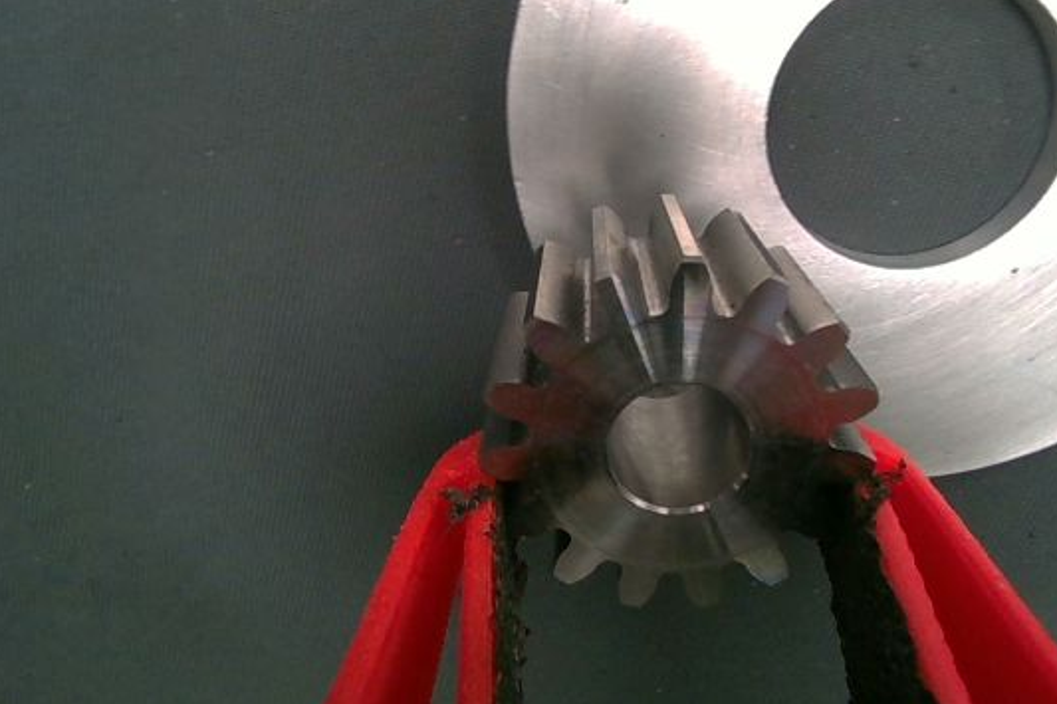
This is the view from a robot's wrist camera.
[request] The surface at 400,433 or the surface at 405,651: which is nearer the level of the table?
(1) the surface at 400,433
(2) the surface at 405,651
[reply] 1
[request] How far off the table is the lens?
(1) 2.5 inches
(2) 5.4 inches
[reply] 2
